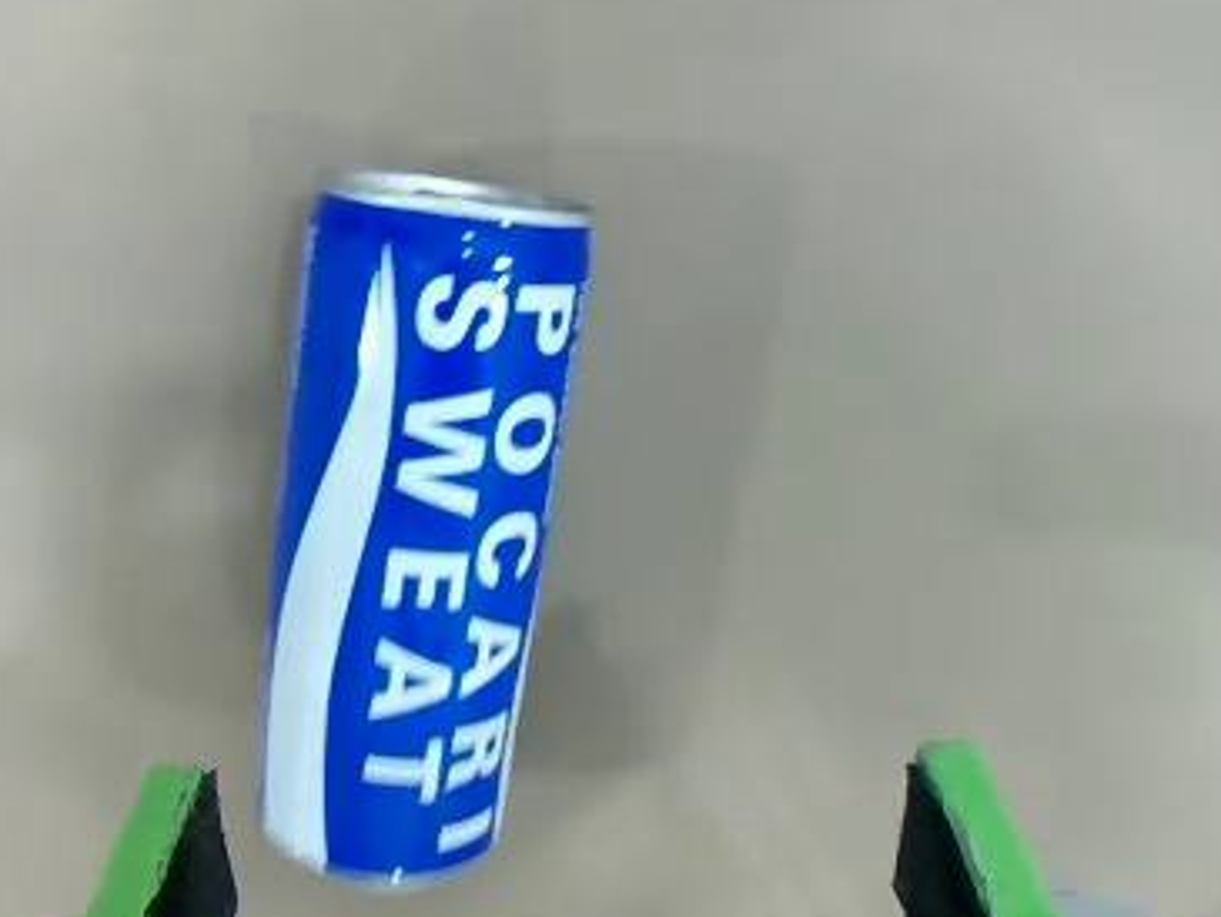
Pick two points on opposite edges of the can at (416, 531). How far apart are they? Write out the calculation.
Physical span ≈ 4.8 cm
Edges: (278, 514), (543, 547)
Apparent span = sqrt((543 - 278)^2 + (547 - 514)^2) = 267 px
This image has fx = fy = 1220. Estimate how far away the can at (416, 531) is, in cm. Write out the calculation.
Distance = focal length * physical span / apparent span = 1220 * 4.8 / 267 = 21.9 cm
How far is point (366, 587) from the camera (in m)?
0.21
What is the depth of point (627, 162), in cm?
23.7
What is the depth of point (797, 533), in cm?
25.6
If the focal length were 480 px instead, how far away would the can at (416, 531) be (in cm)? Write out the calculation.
Distance = focal length * physical span / apparent span = 480 * 4.8 / 267 = 8.6 cm
